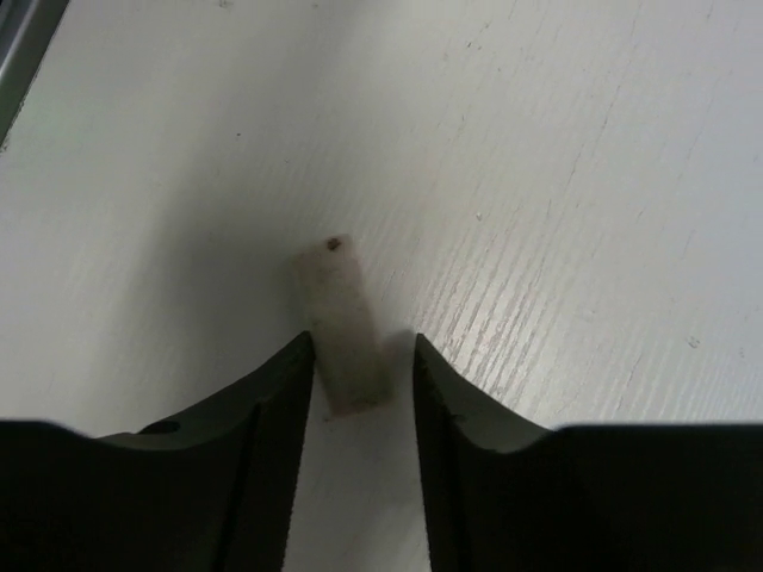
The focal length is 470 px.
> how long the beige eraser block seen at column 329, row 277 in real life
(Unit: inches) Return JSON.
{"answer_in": 2.2}
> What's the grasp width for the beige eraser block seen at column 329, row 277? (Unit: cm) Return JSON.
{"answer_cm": 2.0}
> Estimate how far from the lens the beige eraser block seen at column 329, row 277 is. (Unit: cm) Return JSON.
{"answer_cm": 14.9}
